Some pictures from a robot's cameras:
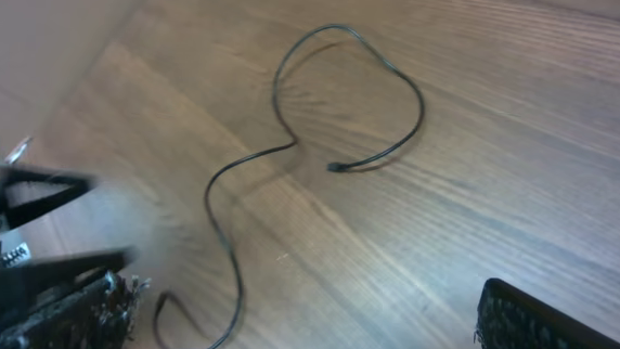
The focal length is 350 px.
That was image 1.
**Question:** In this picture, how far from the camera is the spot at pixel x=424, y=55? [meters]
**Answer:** 0.485

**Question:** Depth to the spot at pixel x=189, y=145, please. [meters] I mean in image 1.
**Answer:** 0.609

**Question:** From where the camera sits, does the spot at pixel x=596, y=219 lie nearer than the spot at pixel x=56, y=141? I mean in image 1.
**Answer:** yes

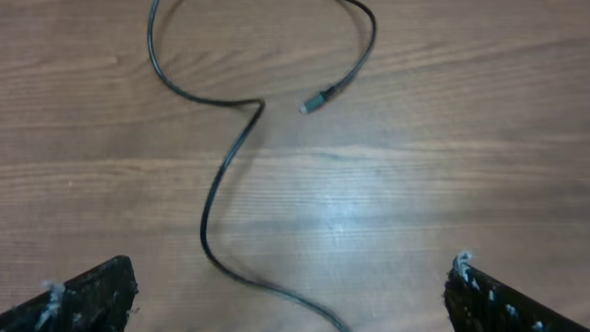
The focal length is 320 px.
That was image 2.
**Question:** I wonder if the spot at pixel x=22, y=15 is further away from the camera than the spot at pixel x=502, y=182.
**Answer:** yes

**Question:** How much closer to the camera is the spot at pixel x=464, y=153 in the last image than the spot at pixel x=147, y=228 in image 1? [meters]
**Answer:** 0.250

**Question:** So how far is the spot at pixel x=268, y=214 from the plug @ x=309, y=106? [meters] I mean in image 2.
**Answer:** 0.121

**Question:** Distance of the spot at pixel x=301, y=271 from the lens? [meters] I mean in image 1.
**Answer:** 0.453

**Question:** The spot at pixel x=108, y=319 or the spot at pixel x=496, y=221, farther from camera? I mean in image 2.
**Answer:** spot at pixel x=496, y=221

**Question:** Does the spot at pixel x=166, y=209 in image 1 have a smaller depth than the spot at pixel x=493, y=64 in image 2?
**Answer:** no

